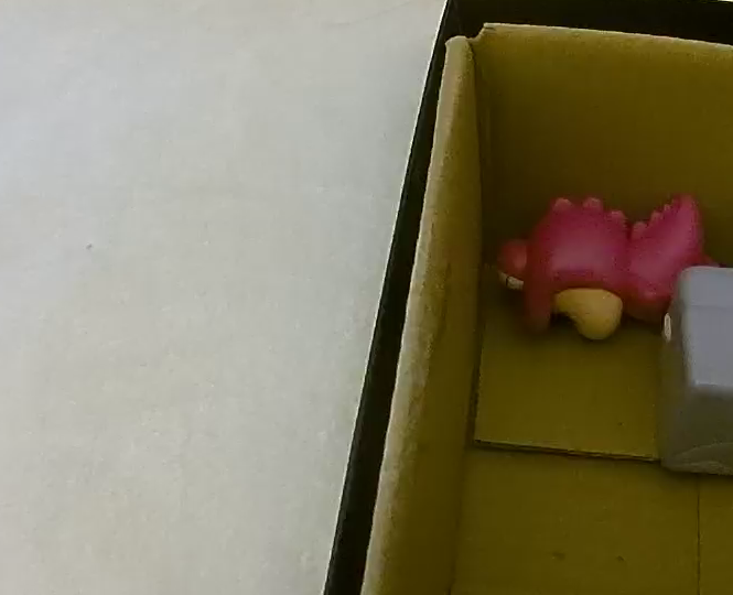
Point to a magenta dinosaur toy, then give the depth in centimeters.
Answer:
(602, 259), 22.7 centimeters

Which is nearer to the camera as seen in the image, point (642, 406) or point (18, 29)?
point (642, 406)

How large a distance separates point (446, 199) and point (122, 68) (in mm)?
288

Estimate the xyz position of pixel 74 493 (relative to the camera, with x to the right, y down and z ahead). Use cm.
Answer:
(-10.1, 6.4, 26.5)

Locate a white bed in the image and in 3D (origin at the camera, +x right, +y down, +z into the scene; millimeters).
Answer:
[7, 264], at (-156, -20, 338)

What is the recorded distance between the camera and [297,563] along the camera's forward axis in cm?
23.6

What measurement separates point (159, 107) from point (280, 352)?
16.1 centimetres

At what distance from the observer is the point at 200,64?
39.1cm

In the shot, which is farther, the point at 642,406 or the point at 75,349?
the point at 75,349

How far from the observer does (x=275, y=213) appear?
0.321 metres

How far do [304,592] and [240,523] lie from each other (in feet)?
0.103

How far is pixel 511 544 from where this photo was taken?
8.53 inches

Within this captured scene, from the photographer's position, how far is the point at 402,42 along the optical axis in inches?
14.65

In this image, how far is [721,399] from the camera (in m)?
0.189

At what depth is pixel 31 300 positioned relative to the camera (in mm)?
321

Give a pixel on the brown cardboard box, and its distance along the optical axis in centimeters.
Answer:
(403,441), 14.0 centimeters

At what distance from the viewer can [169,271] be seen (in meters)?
0.314

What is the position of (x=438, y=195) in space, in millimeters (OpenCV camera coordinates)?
(15, -21, 170)

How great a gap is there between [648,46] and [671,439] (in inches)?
4.11

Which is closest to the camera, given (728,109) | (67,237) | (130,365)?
(728,109)
